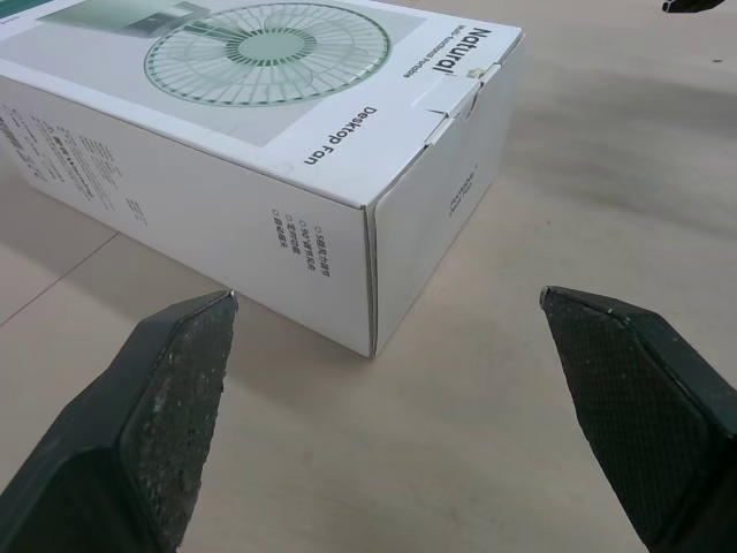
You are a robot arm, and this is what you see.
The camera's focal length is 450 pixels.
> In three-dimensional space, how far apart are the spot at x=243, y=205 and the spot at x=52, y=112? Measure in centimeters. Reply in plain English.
They're about 10.8 cm apart.
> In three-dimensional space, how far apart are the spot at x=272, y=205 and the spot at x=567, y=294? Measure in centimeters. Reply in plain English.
That's roughly 9.9 cm.
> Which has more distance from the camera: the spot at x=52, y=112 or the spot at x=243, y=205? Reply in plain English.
The spot at x=52, y=112 is more distant.
